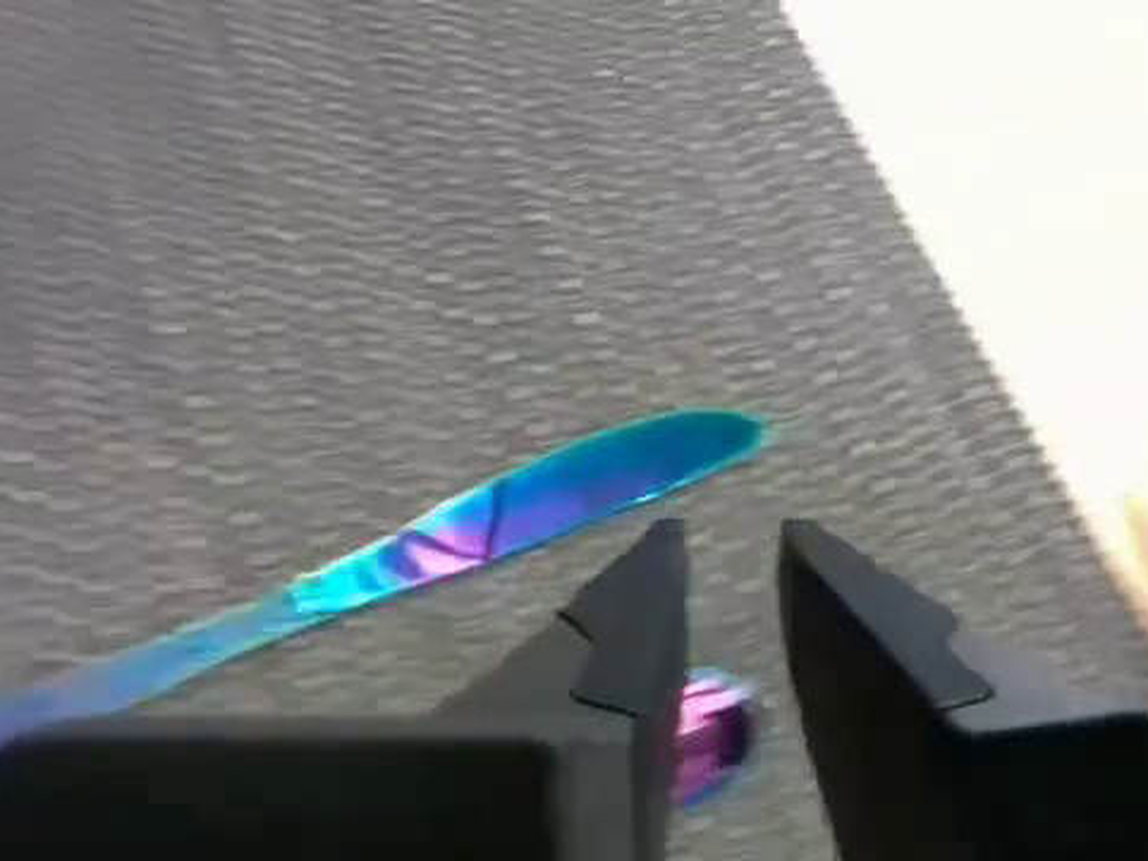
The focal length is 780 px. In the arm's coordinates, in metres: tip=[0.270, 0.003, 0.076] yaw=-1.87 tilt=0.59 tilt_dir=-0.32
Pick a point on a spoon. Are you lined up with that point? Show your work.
Spoon: at (706, 721)
Spot straight below the gripper: (718, 586)
Error right in the image ≈ -0.004 m
Error up in the image ≈ -0.032 m
Image right, in the arm's axes = (cos(yaw), sin(yaw)) = (cos(-1.87), sin(-1.87)) = (-0.295, -0.956)
Image up, in the arm's axes = (-sin(yaw), cos(yaw)) = (0.956, -0.295)
Move = error right × image right + error up × image up = -0.004 × (-0.295, -0.956) + (-0.032) × (0.956, -0.295) = (-0.029, 0.013) m
Target = tip + move = (0.270, 0.003) + (-0.029, 0.013) = (0.241, 0.016) m
Length of the move = √((-0.029)² + 0.013²) = 0.032 m
Lined up (within 0.02 m)? 0.032 ≥ 0.02, so no
